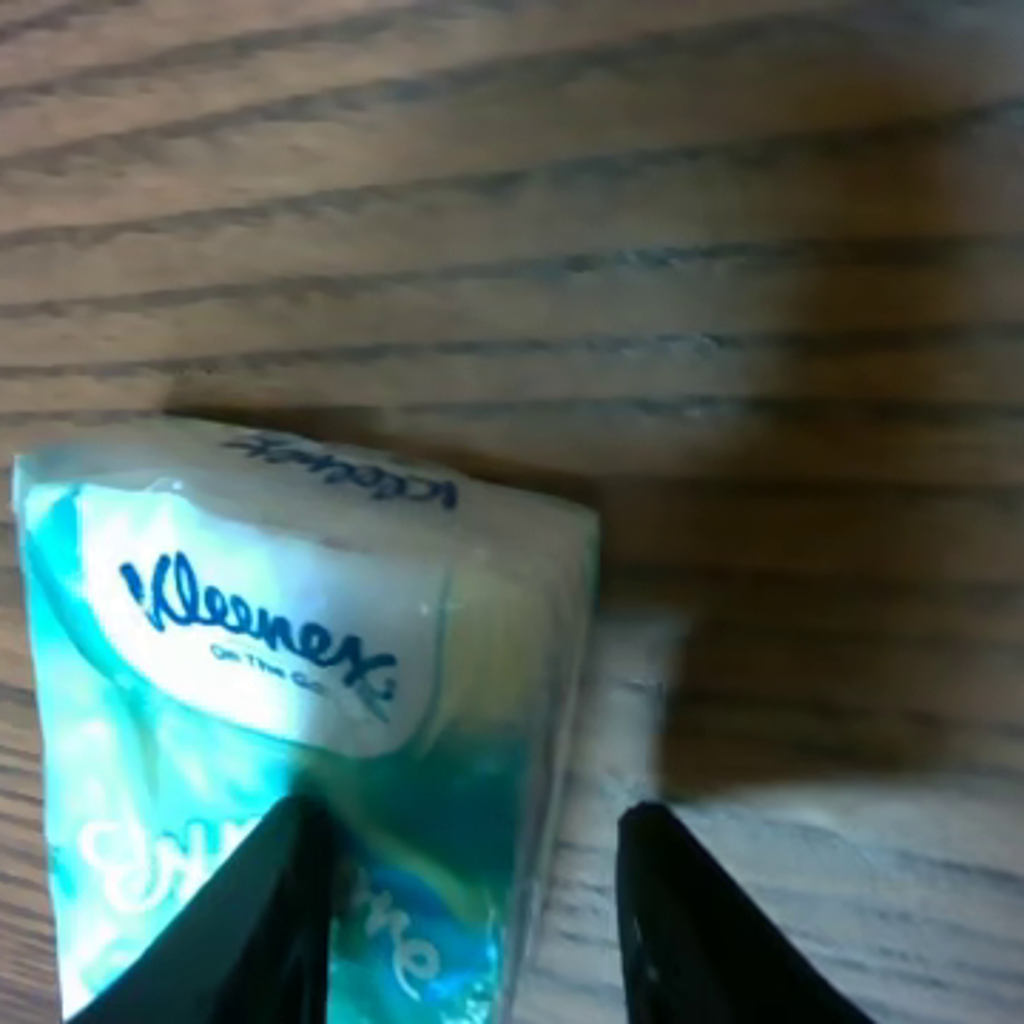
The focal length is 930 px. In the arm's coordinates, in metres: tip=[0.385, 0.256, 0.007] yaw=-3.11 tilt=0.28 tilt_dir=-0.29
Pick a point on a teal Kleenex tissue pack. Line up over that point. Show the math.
Teal Kleenex tissue pack: pixel (297, 723)
Going straight down, the gripper lands at: (498, 846)
Offset right in the picture: about -0.016 m
Offset up in the picture: about 0.019 m
Picture right, in the arm's axes = (cos(yaw), sin(yaw)) = (cos(-3.11), sin(-3.11)) = (-1.000, -0.032)
Picture up, in the arm's axes = (-sin(yaw), cos(yaw)) = (0.032, -1.000)
Move = offset right * picture right + offset up * picture up = -0.016 * (-1.000, -0.032) + 0.019 * (0.032, -1.000) = (0.017, -0.018) m
New position = tip + move = (0.385, 0.256) + (0.017, -0.018) = (0.402, 0.238) m
Distance to move = sqrt(0.017^2 + (-0.018)^2) = 0.025 m
Already lined up (within 0.02 m)? 0.025 >= 0.02, so no
